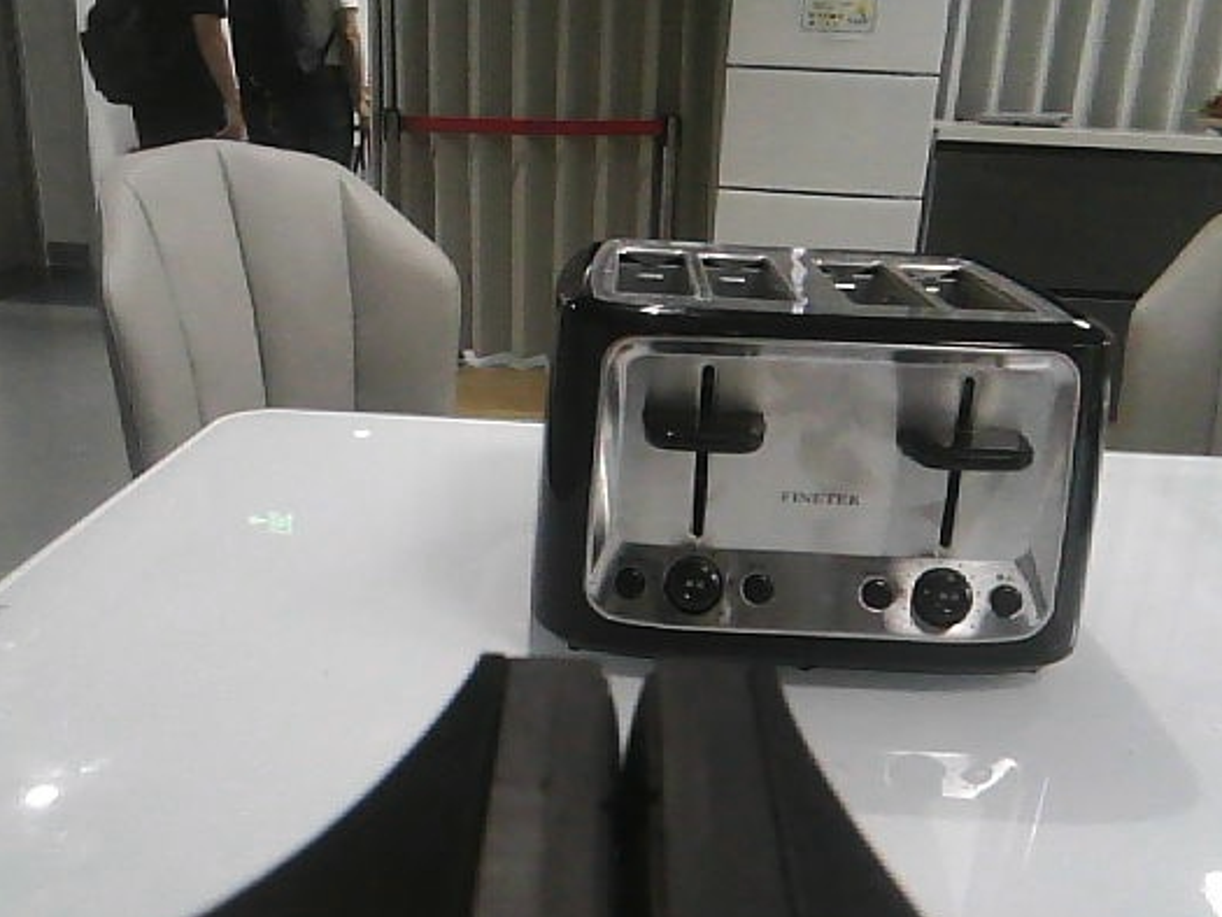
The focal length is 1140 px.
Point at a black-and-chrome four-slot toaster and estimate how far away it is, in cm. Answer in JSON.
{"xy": [820, 459], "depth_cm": 51.3}
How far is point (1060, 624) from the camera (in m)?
0.533
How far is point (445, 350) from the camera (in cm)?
164.6
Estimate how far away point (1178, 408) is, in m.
1.650
